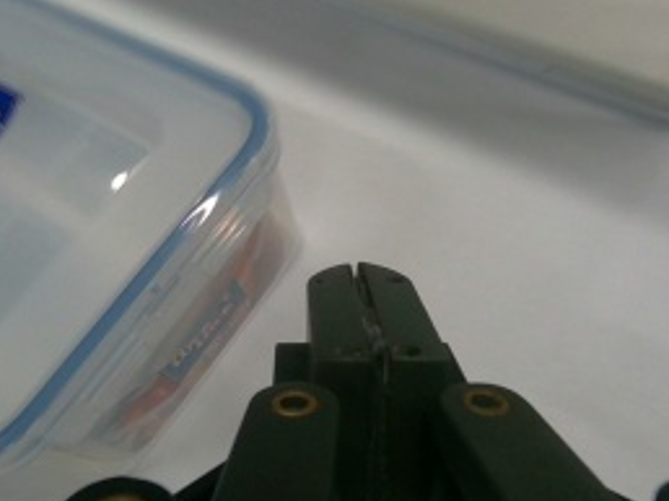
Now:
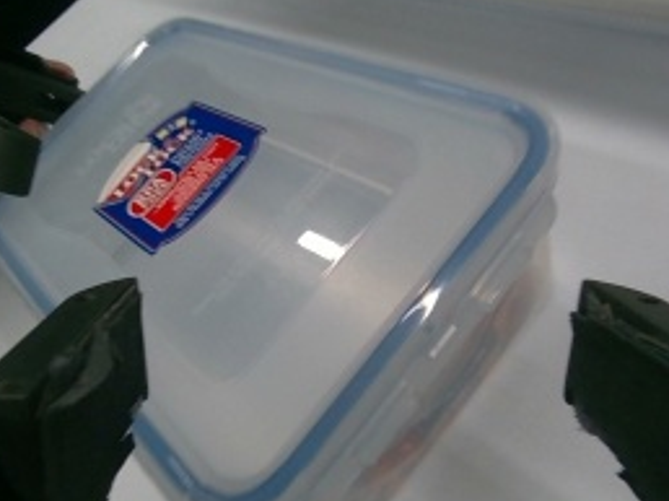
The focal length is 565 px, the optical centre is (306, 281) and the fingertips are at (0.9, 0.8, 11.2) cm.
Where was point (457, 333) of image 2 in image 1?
[183, 293]
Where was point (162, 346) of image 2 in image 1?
out of view
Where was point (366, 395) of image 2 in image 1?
[99, 348]
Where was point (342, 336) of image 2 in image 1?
[81, 297]
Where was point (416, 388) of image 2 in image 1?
[146, 340]
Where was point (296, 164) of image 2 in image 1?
[51, 134]
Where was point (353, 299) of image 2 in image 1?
[93, 264]
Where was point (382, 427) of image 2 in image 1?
[114, 374]
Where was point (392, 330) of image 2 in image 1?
[124, 292]
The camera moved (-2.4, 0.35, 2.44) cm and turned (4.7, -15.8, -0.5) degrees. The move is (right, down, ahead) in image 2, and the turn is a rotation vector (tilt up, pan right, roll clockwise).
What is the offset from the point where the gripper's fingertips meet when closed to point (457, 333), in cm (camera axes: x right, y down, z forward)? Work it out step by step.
Match in image 1: (183, 293)
Lens distortion: small
Corrected for the turn = (183, 293) rotated by (-4.7, 15.8, 0.5) degrees = (340, 339)
Parallax in x = 340 - 457 = -117 px
Pixels from centre = 340 - 306 = 34 px
Depth = (focal length * move right - pixels from centre * move ahead) / parallax = (565 * (-2.4) - 34 * 2.44) / (-117) = (-1356 - 82.96) / (-117) = -1438.96 / (-117) = 12.3 cm
Right of the camera = (x - centre x) * depth / focal length = (457 - 306) * 12.3 / 565 = 3.3 cm
Down from the camera = (y - centre y) * depth / focal length = (333 - 281) * 12.3 / 565 = 1.1 cm
From the fingertips = (right, down, depth) - fingertips = (3.3, 1.1, 12.3) - (0.9, 0.8, 11.2) = (2.4, 0.3, 1.1) cm
If I closed now, would that point be between the fingertips? maybe
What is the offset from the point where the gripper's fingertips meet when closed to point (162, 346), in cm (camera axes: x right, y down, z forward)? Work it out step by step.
Match in image 1: out of view, so can't triangulate
Depth by eye ~ 14.5 cm
Right of the camera = (x - centre x) * depth / focal length = (162 - 306) * 14.5 / 565 = -3.7 cm
Down from the camera = (y - centre y) * depth / focal length = (346 - 281) * 14.5 / 565 = 1.7 cm
From the fingertips = (right, down, depth) - fingertips = (-3.7, 1.7, 14.5) - (0.9, 0.8, 11.2) = (-4.6, 0.9, 3.3) cm
If I closed now, would that point be between the fingertips? no
